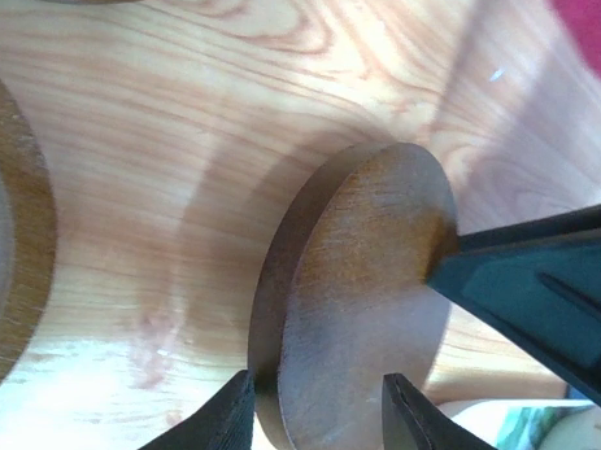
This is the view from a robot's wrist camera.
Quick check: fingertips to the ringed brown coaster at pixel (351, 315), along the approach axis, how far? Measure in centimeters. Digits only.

2.9

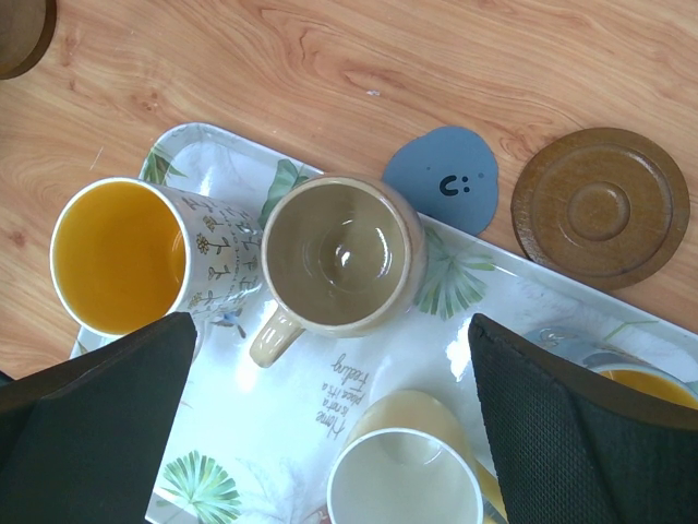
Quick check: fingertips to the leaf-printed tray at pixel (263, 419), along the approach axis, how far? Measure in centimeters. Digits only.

6.0

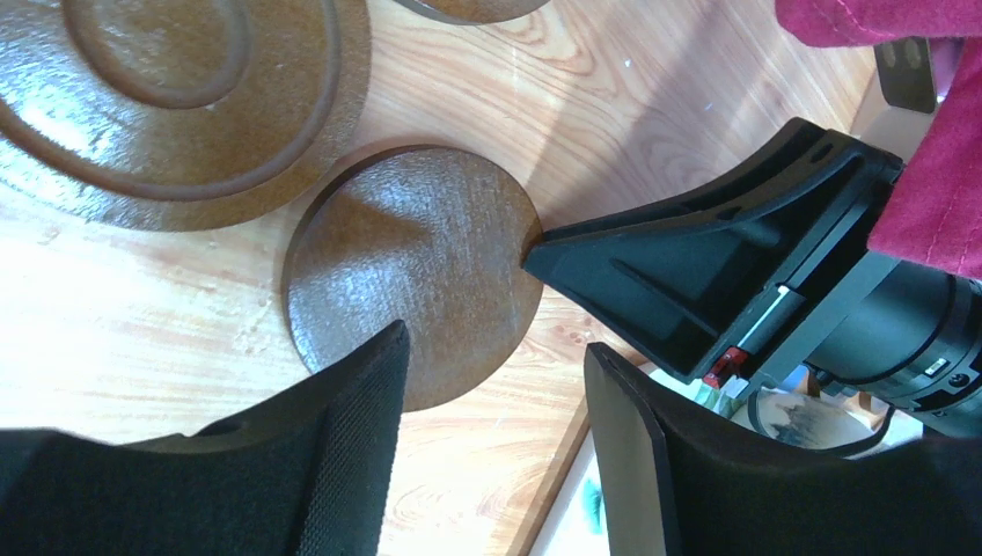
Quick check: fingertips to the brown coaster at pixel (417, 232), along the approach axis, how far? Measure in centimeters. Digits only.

5.2

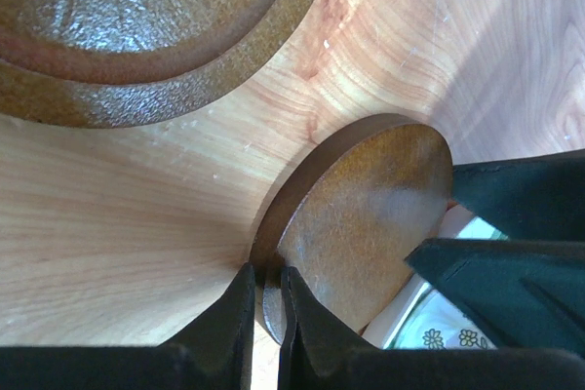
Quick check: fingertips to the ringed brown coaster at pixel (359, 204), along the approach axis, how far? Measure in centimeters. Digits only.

2.4

